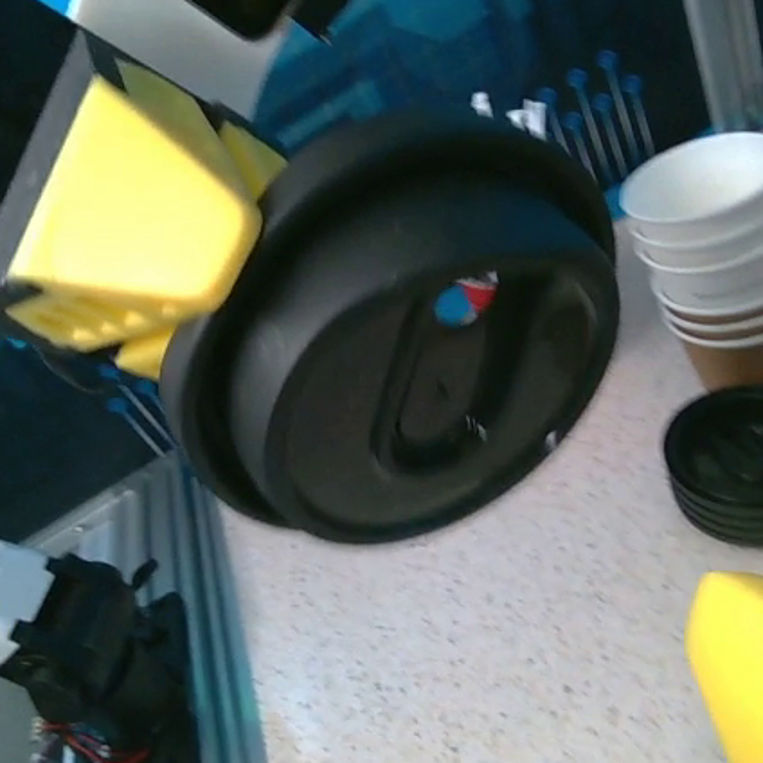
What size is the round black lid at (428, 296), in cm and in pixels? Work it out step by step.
True span ≈ 7.5 cm
Edges: (283, 525), (530, 138)
Span in pixels = sqrt((530 - 283)^2 + (525 - 138)^2) = 459 px
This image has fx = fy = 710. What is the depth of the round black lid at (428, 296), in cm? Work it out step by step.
Distance = focal length * true span / span in pixels = 710 * 7.5 / 459 = 11.6 cm
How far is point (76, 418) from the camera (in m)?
0.757
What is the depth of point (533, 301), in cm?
11.3
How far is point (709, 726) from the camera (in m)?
0.357
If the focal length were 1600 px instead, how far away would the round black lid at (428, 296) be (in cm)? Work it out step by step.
Distance = focal length * true span / span in pixels = 1600 * 7.5 / 459 = 26.1 cm
